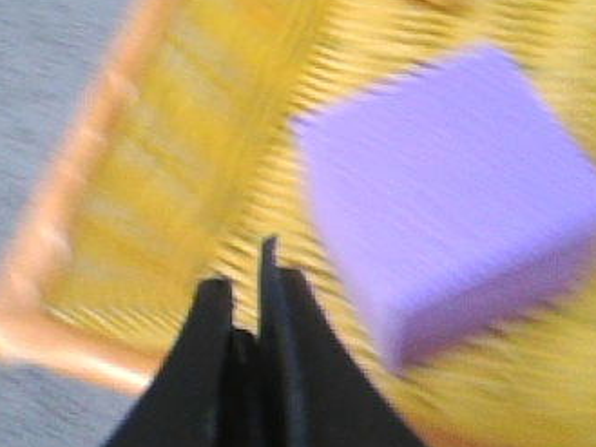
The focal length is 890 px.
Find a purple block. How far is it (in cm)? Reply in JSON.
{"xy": [450, 203], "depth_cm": 22.2}
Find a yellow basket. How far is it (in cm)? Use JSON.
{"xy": [125, 158], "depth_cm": 25.9}
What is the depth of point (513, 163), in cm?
22.6
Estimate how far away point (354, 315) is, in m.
0.265
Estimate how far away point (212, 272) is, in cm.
29.0
